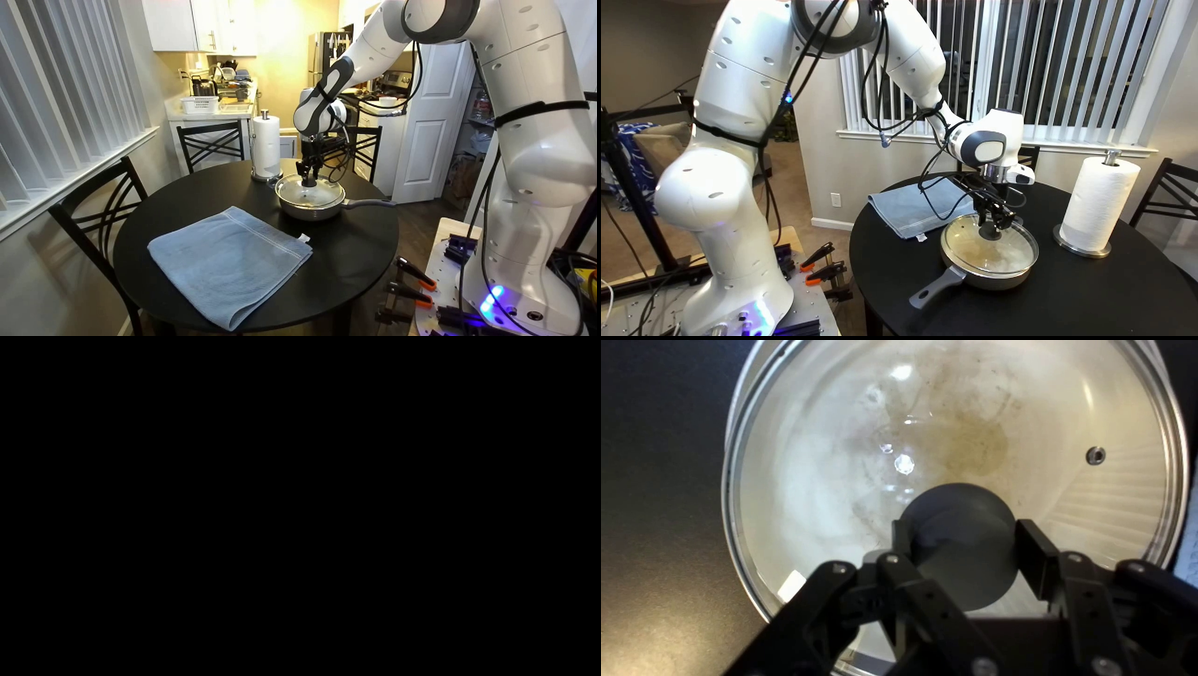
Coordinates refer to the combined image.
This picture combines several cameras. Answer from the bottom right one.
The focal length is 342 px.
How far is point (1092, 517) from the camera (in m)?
0.20
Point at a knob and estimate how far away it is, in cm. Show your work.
Location: (967, 564)
Opposite edges: (916, 498), (1013, 582)
Size in pixels = sqrt((1013 - 916)**2 + (582 - 498)**2) = 128 px
Real size ~ 5.9 cm
Depth = focal length * real size / size in pixels = 342 * 5.9 / 128 = 15.8 cm
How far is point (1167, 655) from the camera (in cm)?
10.4
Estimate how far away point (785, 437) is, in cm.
19.6
